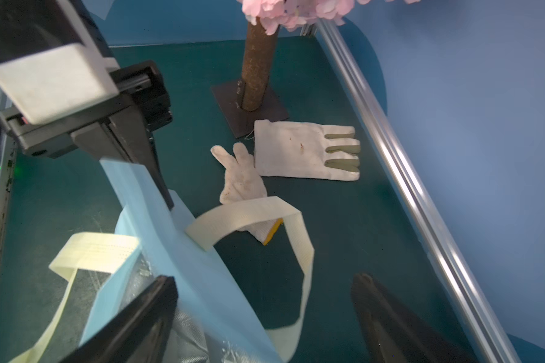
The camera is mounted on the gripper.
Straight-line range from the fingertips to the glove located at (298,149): 0.387 metres.
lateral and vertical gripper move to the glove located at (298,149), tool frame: 0.081 metres right / 0.072 metres down.
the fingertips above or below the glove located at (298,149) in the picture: Below.
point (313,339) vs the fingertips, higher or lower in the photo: Lower.
